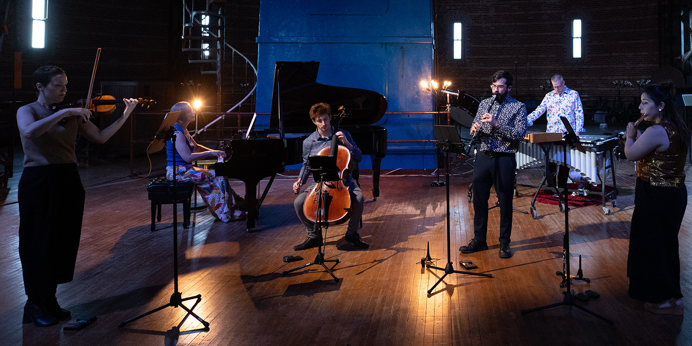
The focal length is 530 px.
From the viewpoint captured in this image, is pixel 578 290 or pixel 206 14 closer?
pixel 578 290

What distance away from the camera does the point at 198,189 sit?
231 inches

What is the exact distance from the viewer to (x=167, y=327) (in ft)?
10.4

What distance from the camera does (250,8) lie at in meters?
16.4

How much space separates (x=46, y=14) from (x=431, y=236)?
12767 millimetres

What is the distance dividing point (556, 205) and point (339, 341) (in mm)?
4712

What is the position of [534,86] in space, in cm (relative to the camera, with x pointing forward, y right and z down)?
(1863, 668, -308)

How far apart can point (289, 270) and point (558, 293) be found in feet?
6.65

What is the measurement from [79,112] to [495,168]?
10.3ft

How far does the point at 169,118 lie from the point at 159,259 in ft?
4.02

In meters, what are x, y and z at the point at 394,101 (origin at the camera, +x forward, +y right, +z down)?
(10.12, 0.94, -1.37)

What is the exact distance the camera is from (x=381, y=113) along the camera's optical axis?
267 inches

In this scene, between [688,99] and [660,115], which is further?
[688,99]

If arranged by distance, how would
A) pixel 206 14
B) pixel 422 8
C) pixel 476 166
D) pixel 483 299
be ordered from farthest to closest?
pixel 206 14
pixel 422 8
pixel 476 166
pixel 483 299

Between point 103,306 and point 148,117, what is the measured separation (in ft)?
32.0

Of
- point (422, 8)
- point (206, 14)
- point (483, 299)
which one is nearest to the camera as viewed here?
point (483, 299)

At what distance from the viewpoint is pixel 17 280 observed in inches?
159

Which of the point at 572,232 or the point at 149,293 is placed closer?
the point at 149,293

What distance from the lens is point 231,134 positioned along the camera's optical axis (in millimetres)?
15216

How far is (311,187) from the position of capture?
15.4 feet

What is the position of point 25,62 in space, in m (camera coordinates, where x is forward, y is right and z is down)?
(13.37, -8.12, -2.81)

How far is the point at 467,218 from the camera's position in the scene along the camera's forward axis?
19.8 ft

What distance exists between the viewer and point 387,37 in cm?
1003
